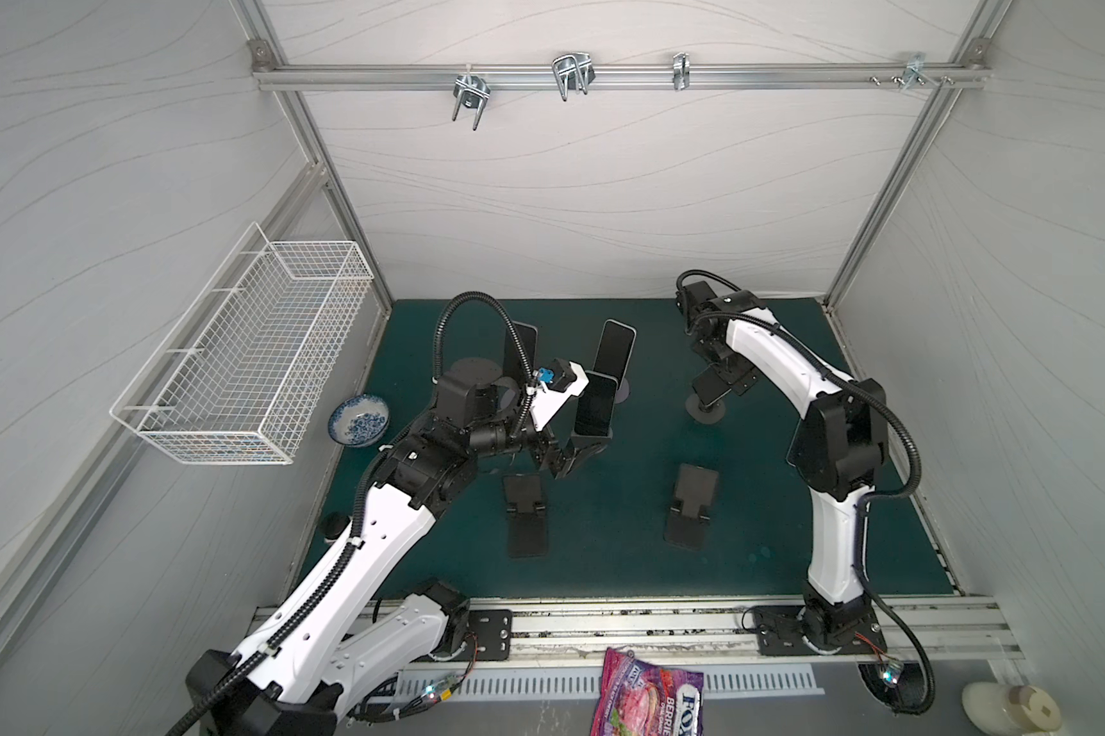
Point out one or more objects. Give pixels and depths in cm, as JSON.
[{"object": "back right round stand", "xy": [711, 414], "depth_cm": 103.1}, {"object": "blue white ceramic bowl", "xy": [368, 415], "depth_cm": 99.8}, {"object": "back left phone", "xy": [520, 349], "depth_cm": 55.1}, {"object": "back centre phone", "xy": [617, 341], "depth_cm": 97.2}, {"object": "aluminium base rail", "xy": [700, 631], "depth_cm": 76.9}]
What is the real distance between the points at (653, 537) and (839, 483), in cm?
39.9
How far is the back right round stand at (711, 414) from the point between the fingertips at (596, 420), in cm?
44.5
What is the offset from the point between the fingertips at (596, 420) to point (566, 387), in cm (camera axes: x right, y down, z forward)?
-3.6, -5.6, -9.9
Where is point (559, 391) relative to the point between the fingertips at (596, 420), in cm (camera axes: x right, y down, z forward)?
-4.5, -5.2, -9.8
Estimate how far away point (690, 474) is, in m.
0.817
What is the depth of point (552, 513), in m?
0.892
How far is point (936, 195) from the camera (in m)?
0.920
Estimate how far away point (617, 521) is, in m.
0.878
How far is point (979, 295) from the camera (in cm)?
81.3
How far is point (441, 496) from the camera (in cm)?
49.7
